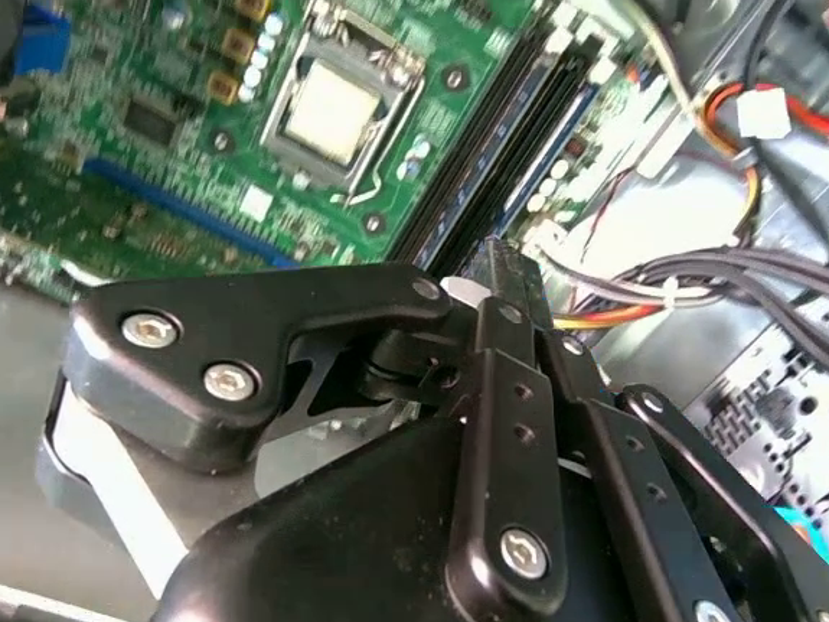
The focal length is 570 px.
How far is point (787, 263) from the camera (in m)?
0.21
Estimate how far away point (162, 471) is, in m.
0.07
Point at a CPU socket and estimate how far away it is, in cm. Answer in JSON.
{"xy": [343, 100], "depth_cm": 23.6}
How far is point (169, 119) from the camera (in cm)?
24.4
